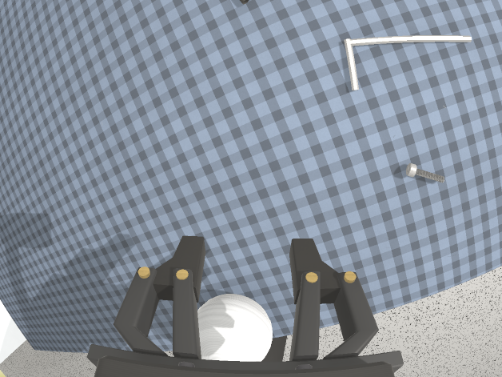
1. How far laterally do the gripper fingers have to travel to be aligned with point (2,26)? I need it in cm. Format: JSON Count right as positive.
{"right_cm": -24.8}
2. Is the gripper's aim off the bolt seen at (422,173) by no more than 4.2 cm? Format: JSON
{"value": false}
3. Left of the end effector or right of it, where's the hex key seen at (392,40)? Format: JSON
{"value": "right"}
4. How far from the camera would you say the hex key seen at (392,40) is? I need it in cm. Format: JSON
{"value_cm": 14.1}
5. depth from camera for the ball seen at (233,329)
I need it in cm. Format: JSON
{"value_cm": 16.8}
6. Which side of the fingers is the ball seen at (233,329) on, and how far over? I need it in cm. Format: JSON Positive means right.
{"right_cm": -0.9}
